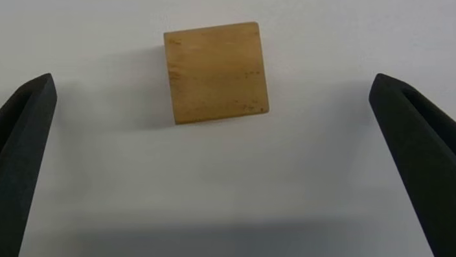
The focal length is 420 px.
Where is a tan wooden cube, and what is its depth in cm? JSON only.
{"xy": [216, 73], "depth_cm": 12.4}
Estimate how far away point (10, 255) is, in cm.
8.7
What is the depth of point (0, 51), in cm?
15.2
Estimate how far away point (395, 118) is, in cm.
10.8
